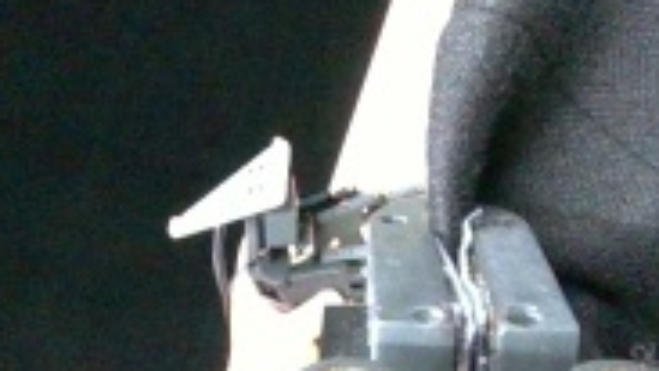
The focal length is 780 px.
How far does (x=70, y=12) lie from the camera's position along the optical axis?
48.22 inches

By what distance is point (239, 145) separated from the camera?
4.605 feet

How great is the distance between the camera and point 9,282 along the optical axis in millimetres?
1275

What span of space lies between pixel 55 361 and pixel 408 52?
91.6 centimetres

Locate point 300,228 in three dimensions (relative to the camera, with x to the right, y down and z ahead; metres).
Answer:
(-0.018, 0.028, 0.511)

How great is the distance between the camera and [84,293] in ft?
4.389

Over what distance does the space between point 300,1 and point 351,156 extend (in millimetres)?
684

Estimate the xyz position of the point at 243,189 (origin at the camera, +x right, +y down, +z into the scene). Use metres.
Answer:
(-0.053, 0.003, 0.489)

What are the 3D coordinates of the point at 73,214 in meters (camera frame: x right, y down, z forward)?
(-0.415, 0.048, 1.297)

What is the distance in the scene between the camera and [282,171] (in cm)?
48.6

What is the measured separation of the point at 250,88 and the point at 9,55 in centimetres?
39.0

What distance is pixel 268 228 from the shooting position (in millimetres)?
488

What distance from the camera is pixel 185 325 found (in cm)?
143.9

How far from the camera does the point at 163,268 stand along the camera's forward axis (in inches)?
54.81

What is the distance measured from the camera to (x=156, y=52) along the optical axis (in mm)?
1297
